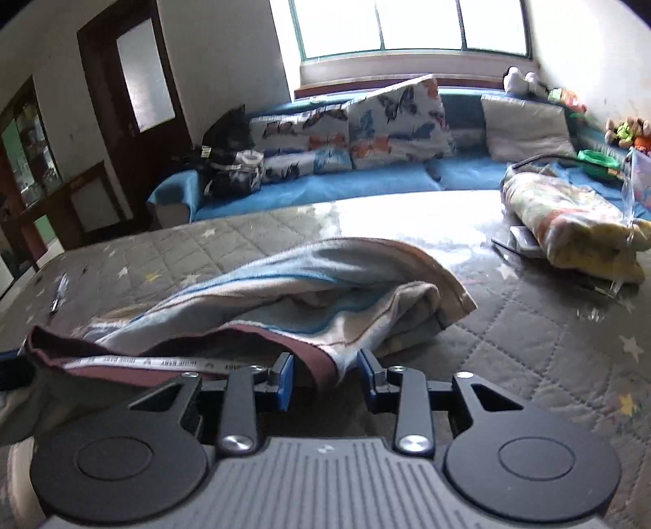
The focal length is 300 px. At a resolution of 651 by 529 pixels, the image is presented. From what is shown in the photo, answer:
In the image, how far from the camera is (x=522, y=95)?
1.337 m

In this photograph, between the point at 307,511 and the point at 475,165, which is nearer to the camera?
the point at 307,511

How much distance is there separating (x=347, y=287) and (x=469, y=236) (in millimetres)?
184

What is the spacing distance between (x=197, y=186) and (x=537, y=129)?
189.7 centimetres

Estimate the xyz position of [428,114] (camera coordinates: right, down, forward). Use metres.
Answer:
(0.568, -0.921, 1.415)

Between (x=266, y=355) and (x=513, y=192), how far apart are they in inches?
13.26

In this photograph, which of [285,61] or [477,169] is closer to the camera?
[477,169]

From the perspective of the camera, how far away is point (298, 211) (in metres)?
0.409

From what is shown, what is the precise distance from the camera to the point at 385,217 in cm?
35.3

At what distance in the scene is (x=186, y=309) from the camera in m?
0.174

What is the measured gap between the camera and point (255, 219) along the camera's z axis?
16.30 inches

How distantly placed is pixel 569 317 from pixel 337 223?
0.893ft

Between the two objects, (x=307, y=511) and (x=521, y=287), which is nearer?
(x=307, y=511)

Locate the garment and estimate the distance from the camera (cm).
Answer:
[317, 285], 17.7 cm

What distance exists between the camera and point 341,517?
36mm

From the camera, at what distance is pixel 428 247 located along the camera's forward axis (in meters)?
0.293

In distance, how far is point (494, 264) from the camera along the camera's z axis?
0.254 metres

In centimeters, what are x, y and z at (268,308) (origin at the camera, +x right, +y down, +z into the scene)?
(-3.3, 1.5, 17.7)
